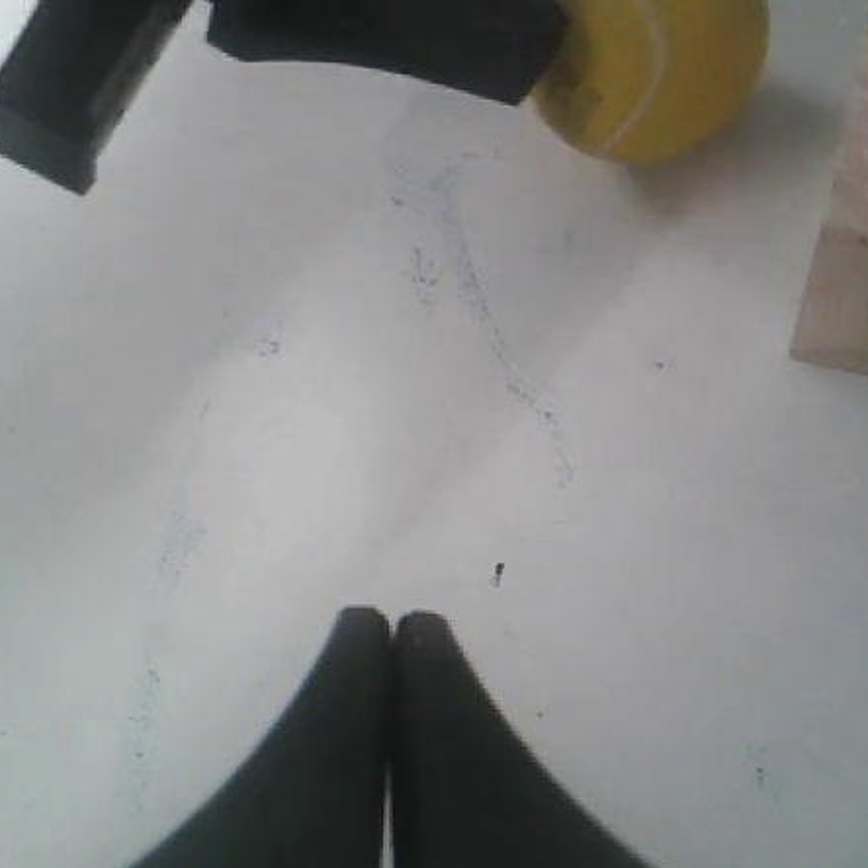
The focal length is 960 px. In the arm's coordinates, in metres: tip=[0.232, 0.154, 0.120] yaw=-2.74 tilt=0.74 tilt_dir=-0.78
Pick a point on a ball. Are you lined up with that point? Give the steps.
Ball: pixel (650, 77)
Where the gripper would land, going straight down: (545, 715)
Gap right in the image ≈ 0.036 m
Gap up in the image ≈ 0.139 m
Image right, in the arm's axes = (cos(yaw), sin(yaw)) = (cos(-2.74), sin(-2.74)) = (-0.920, -0.391)
Image up, in the arm's axes = (-sin(yaw), cos(yaw)) = (0.391, -0.920)
Move = gap right × image right + gap up × image up = 0.036 × (-0.920, -0.391) + 0.139 × (0.391, -0.920) = (0.021, -0.142) m
Target = tip + move = (0.232, 0.154) + (0.021, -0.142) = (0.253, 0.012) m
Length of the move = √(0.021² + (-0.142)²) = 0.144 m
Lined up (within 0.02 m)? 0.144 ≥ 0.02, so no
